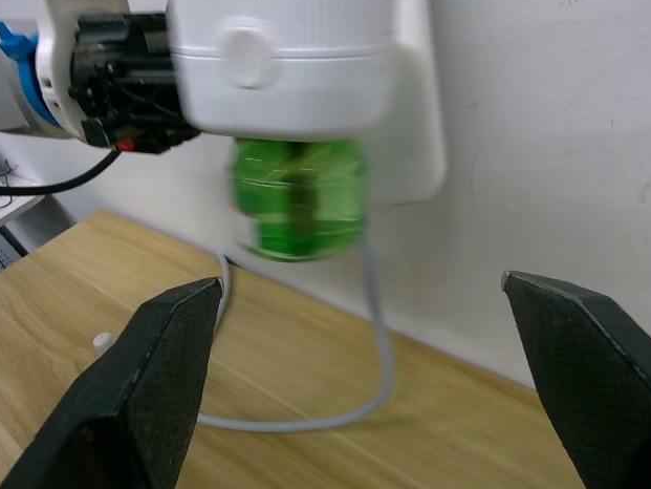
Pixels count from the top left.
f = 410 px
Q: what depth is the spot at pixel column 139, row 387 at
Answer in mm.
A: about 61mm
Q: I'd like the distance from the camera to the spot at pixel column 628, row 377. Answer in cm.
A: about 6.1cm
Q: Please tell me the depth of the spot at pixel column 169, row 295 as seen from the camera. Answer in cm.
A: about 8.4cm
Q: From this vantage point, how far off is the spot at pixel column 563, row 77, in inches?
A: about 7.2in
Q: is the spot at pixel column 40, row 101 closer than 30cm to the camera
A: yes
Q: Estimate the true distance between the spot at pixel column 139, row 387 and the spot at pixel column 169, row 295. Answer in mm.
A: about 26mm
